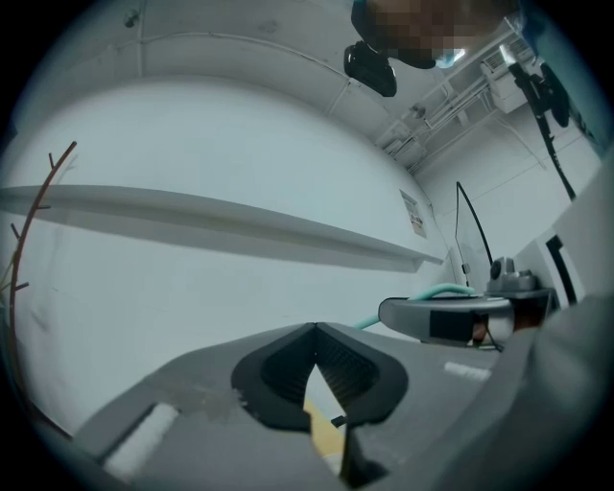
### If I drew a straight line from the surface at (208, 319) to the surface at (422, 164), how long would it be?
A) 106 cm B) 150 cm C) 296 cm D) 210 cm
C

### Now determine: the surface at (191, 139) or the surface at (389, 241), which is farther from the camera?
A) the surface at (389, 241) B) the surface at (191, 139)
A

### The surface at (422, 164) is how far from the camera?
A) 119 cm B) 173 cm C) 251 cm D) 364 cm
B

### What's the camera's distance to the surface at (177, 204)?
A) 46 cm B) 70 cm C) 106 cm
A

### Depth to the surface at (311, 211), please.
A) 42 cm B) 65 cm
B

### In this picture, how far from the camera is the surface at (208, 319)?
A) 156 cm B) 84 cm C) 290 cm D) 45 cm
D

### need distance the surface at (177, 204) to the surface at (389, 241)
A) 334 cm B) 115 cm C) 196 cm
B

### what depth is the surface at (369, 172) at
A) 112 cm B) 193 cm
A

